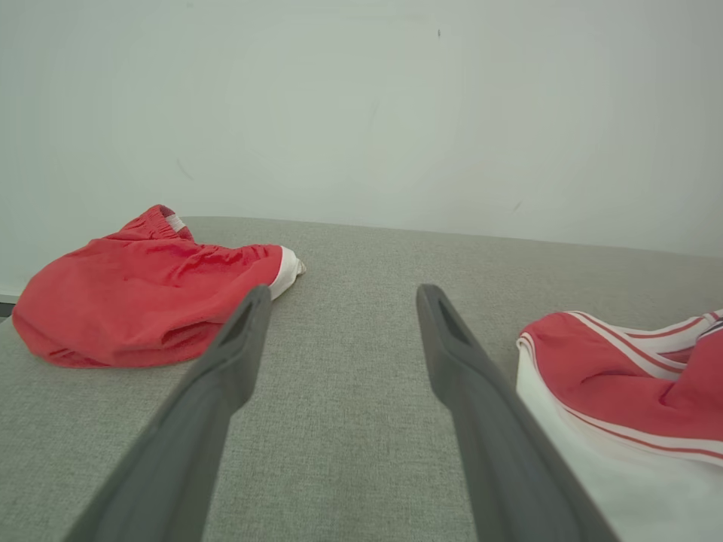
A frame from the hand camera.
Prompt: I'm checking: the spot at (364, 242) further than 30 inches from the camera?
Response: no

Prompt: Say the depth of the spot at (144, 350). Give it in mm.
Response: It's about 229 millimetres away.

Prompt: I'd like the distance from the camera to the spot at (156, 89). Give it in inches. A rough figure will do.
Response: 23 inches or so.

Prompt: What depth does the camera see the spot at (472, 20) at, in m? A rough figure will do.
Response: Roughly 0.54 metres.

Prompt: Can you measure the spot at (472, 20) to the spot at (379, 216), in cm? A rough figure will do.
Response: They're about 32 centimetres apart.

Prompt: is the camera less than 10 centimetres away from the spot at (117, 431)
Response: no

